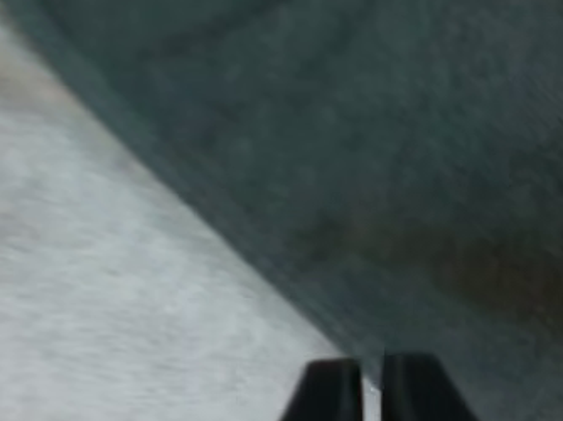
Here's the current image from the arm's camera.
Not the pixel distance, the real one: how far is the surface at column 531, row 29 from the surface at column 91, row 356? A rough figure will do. It comes to 16 centimetres.
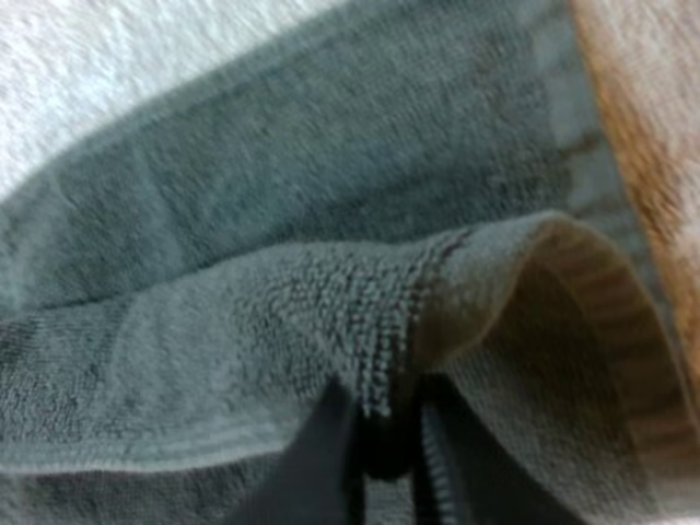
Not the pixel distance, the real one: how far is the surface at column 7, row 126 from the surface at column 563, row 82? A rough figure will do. It comes to 21 centimetres.
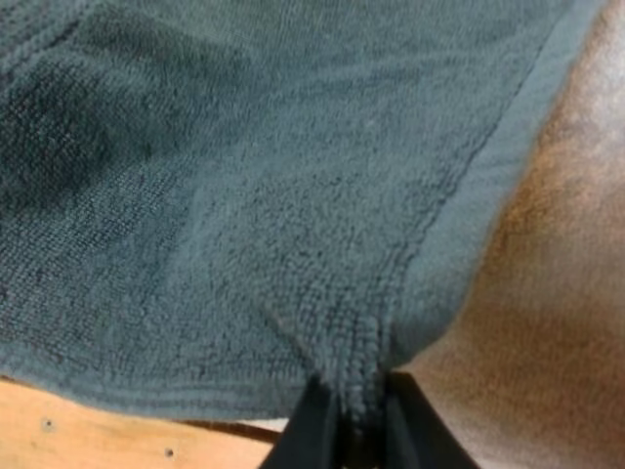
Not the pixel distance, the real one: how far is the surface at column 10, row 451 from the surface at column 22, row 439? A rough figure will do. It comes to 1 centimetre.
